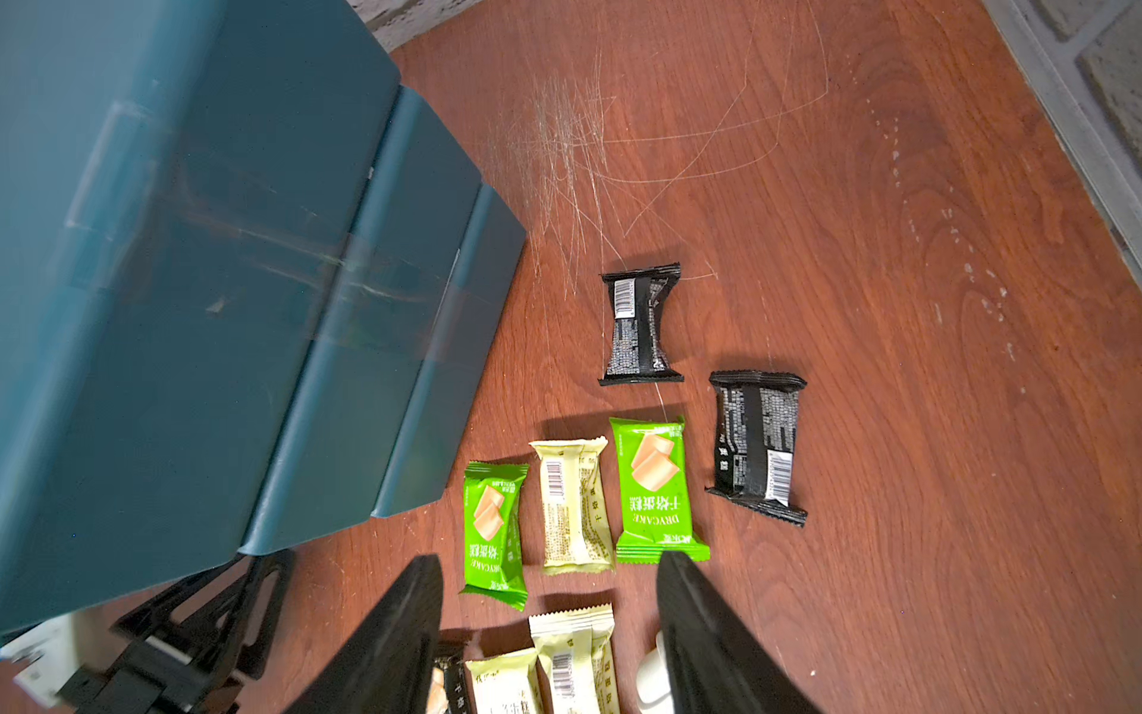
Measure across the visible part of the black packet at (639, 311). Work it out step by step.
Actual span: about 6.9 cm
Endpoints: (638, 269), (641, 382)
Apparent span = sqrt((641 - 638)^2 + (382 - 269)^2) = 113 px
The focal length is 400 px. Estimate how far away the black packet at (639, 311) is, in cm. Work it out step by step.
Distance from the camera = focal length * actual span / apparent span = 400 * 6.9 / 113 = 24.4 cm
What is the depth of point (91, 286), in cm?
10.4
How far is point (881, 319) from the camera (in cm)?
23.4
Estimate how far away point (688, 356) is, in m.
0.265
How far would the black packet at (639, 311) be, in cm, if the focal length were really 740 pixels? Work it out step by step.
Distance from the camera = focal length * actual span / apparent span = 740 * 6.9 / 113 = 45.2 cm
